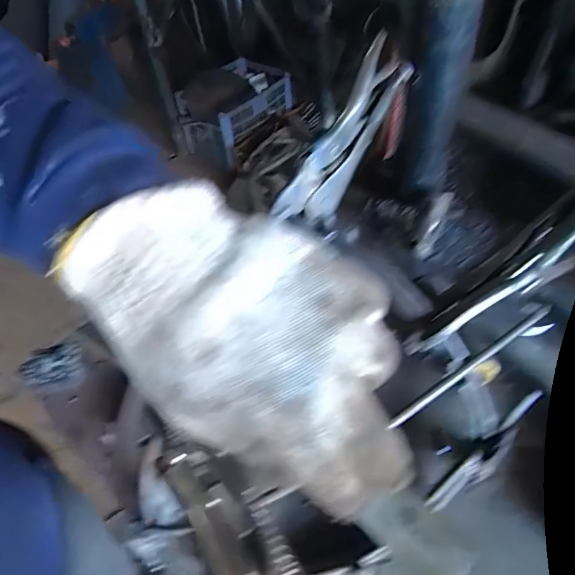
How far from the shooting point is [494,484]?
0.286 metres

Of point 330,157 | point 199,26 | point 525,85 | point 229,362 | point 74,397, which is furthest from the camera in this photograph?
point 199,26

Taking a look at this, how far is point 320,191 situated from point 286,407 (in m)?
0.184

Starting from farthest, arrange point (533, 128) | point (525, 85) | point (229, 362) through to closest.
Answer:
point (525, 85)
point (533, 128)
point (229, 362)

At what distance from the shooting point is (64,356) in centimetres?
36.8

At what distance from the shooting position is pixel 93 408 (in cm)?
32.8

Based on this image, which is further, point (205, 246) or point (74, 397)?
point (74, 397)

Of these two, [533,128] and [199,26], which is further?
[199,26]

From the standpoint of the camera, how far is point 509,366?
1.082 feet

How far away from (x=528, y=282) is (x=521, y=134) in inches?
11.46

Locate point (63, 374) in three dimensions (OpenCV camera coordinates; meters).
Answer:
(-0.180, 0.070, 0.358)

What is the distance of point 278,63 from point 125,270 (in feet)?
7.495

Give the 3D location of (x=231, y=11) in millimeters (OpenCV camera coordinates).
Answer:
(-271, -1330, 2145)

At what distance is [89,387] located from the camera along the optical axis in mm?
347

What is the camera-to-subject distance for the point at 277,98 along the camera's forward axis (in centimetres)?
186.5

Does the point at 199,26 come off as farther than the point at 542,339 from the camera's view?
Yes

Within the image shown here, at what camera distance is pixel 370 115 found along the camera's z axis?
332 mm

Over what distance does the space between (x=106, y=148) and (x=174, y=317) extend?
80mm

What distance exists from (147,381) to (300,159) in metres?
0.183

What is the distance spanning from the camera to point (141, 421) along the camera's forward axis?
1.040ft

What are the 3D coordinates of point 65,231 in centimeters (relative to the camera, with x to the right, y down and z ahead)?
(-8.3, -2.1, 16.6)

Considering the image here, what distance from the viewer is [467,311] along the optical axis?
233 millimetres

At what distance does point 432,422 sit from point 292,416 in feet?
0.606
